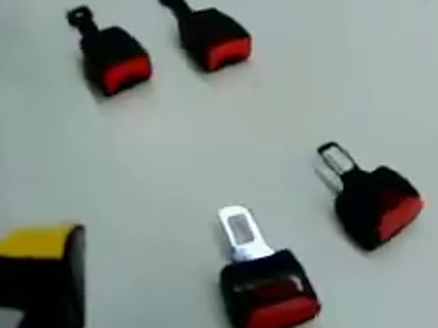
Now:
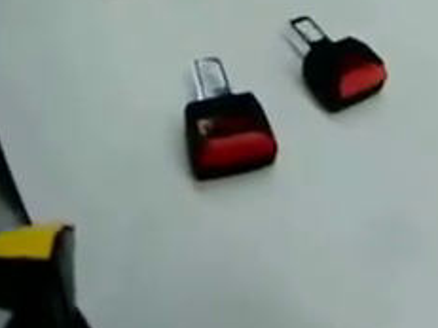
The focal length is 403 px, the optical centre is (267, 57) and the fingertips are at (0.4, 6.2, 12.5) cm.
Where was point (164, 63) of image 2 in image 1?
[188, 208]
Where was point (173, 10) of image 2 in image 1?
[187, 137]
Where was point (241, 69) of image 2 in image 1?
[271, 215]
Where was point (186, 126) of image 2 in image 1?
[224, 287]
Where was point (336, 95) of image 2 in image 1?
[375, 236]
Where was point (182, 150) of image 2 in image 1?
[222, 311]
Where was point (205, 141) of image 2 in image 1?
[247, 307]
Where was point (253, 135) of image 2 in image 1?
[296, 300]
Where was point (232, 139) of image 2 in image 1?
[275, 305]
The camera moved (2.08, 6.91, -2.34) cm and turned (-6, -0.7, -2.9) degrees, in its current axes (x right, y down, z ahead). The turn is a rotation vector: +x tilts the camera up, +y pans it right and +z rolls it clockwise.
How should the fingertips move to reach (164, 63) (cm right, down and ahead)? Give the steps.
In image 1: (188, 208)
Lens distortion: too large to triangulate
Depth by eye ≈ 29.3 cm
Right of the camera ≈ -7.7 cm
Down from the camera ≈ 0.5 cm
From the fingertips = (right, down, depth) − fingertips = (-7.7, 0.5, 29.3) − (0.4, 6.2, 12.5) = (-8.1, -5.7, 16.8) cm
Would closing now pinch that exact spot? no
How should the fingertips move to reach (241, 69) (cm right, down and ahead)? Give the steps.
In image 1: (271, 215)
Lens distortion: small
Corrected for the turn = (271, 215) rotated by (6, 0.7, 2.9) degrees = (269, 168)
Disparity in y = 168 − 69 = 99 px
Pixels from centre = 168 − 57 = 111 px
Depth = (focal length × move down − pixels from centre × move ahead) / disparity = (403 × 6.91 − 111 × (-2.34)) / 99 = (2784.73 − (-259.74)) / 99 = 3044.47 / 99 = 30.8 cm
Right of the camera = (x − centre x) × depth / focal length = (241 − 267) × 30.8 / 403 = -2.0 cm
Down from the camera = (y − centre y) × depth / focal length = (69 − 57) × 30.8 / 403 = 0.9 cm
From the fingertips = (right, down, depth) − fingertips = (-2.0, 0.9, 30.8) − (0.4, 6.2, 12.5) = (-2.4, -5.3, 18.3) cm
Would closing now pinch that exact spot? no
